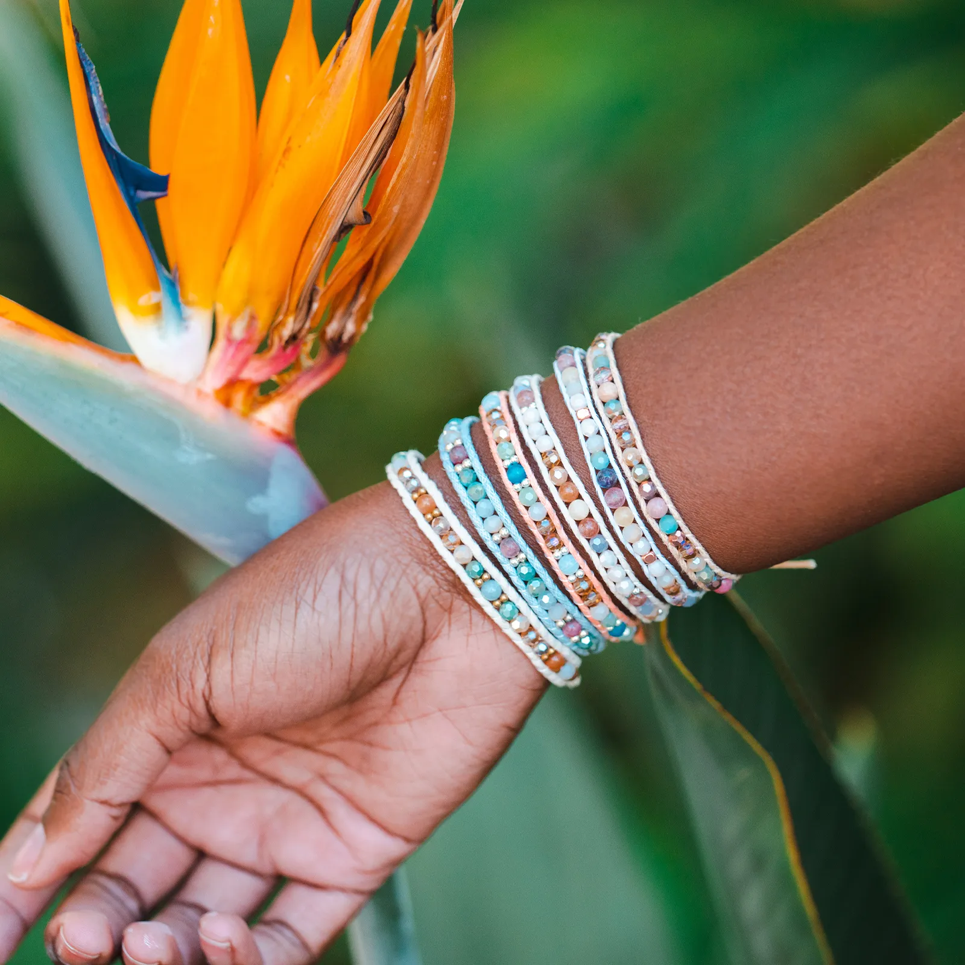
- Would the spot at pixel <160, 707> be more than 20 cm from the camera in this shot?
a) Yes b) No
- a
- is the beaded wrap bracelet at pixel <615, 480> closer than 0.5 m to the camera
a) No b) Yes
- b
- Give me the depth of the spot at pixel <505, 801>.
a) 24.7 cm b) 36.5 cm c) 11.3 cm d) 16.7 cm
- b
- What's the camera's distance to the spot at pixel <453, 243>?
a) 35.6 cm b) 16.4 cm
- a
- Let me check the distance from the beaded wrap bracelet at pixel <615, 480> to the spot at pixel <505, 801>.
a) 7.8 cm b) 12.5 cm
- b
